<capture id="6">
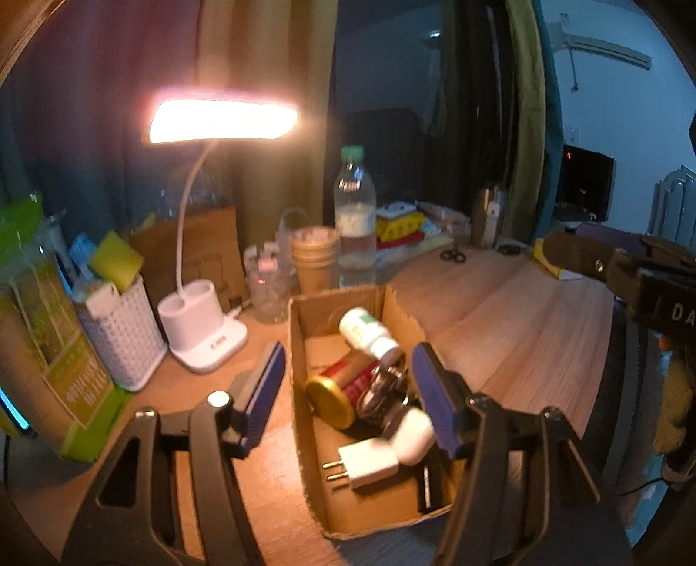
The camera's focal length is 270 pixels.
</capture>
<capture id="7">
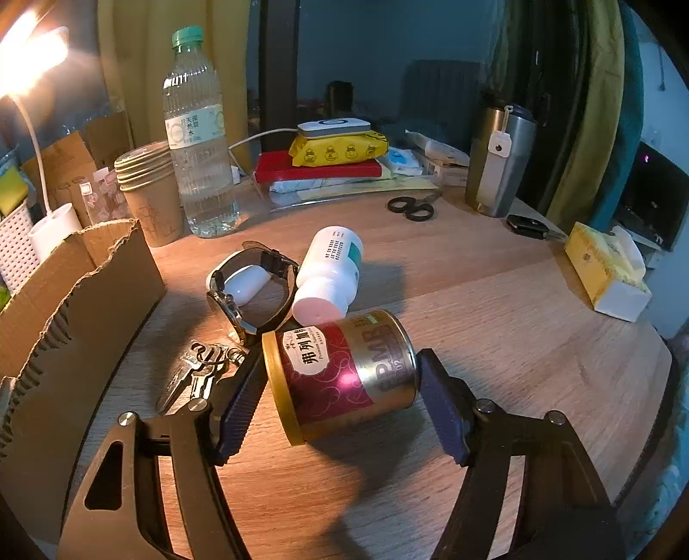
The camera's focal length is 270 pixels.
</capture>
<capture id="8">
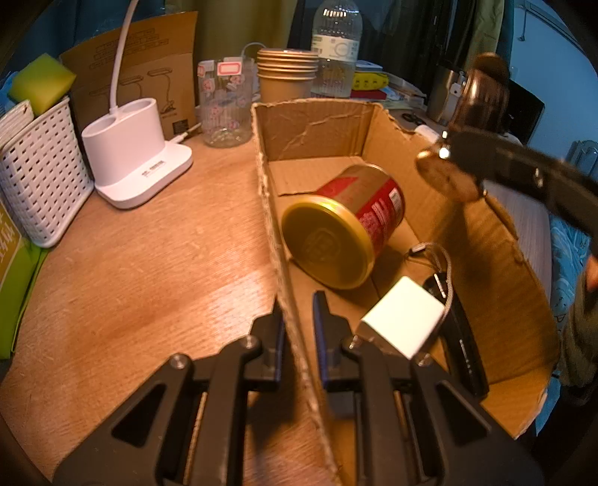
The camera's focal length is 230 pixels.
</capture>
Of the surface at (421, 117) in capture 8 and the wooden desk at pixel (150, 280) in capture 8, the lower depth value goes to the wooden desk at pixel (150, 280) in capture 8.
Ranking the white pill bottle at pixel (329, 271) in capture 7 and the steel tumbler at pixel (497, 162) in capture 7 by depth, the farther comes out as the steel tumbler.
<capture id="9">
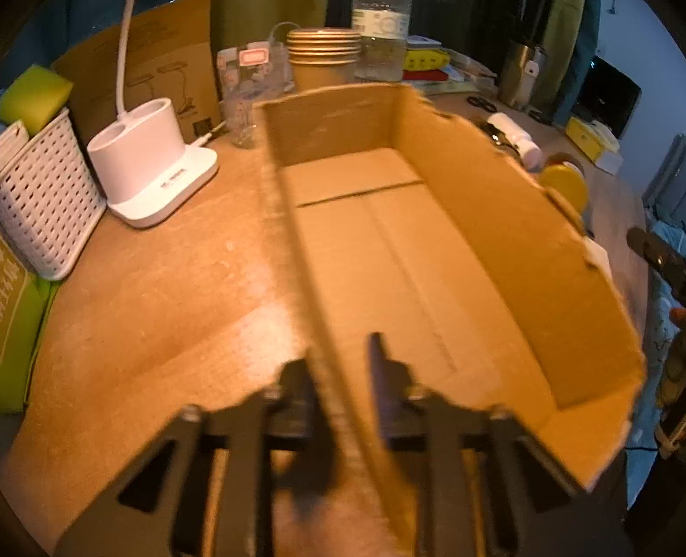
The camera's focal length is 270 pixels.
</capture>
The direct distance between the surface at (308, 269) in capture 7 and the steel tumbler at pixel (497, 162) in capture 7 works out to 26.8 cm.
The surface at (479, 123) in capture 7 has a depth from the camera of 26.4 cm.
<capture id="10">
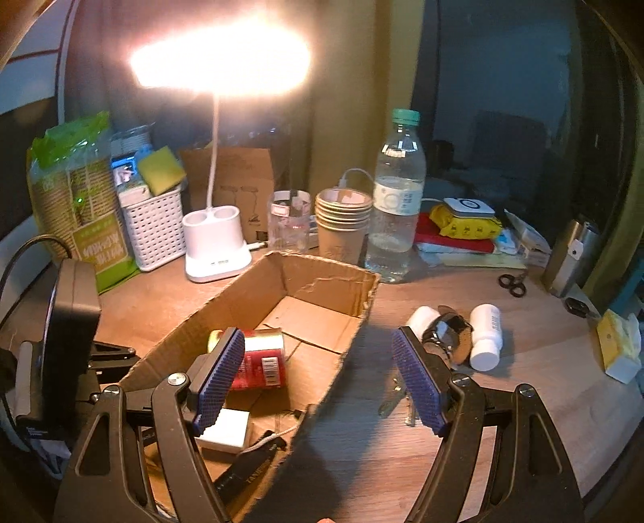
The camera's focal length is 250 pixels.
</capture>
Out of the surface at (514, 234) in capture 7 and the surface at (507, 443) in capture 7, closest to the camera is the surface at (507, 443) in capture 7.
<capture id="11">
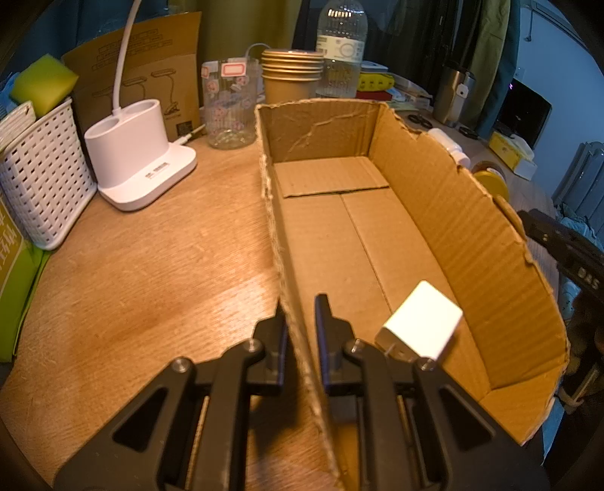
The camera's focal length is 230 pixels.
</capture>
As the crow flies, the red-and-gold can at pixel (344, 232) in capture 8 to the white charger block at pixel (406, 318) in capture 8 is 5.6 cm.
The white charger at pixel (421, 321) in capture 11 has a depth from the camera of 10.3 cm.
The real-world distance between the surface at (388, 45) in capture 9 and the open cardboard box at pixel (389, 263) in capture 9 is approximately 23.6 cm.
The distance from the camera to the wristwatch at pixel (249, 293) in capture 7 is 19.1 cm.
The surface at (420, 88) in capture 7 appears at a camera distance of 49.8 cm.
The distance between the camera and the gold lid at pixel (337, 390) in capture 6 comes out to 20.8 cm.
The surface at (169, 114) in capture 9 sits 17.0 cm from the camera.
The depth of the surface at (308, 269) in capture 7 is 17.2 cm.
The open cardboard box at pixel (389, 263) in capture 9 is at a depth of 16.8 cm.
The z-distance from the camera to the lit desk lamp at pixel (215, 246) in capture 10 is 35.3 cm.
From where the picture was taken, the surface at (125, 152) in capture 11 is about 16.1 cm away.
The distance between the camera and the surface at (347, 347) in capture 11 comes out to 7.7 cm.
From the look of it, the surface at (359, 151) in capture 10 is 42.2 cm from the camera.
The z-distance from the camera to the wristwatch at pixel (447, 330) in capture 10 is 26.0 cm.
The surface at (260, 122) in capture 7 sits 45.2 cm from the camera.
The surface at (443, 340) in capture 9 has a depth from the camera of 13.8 cm.
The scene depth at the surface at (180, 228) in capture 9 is 17.4 cm.
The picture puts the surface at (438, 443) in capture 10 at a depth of 15.7 cm.
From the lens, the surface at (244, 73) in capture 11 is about 17.9 cm away.
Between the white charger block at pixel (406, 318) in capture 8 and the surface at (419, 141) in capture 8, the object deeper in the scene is the surface at (419, 141) in capture 8.
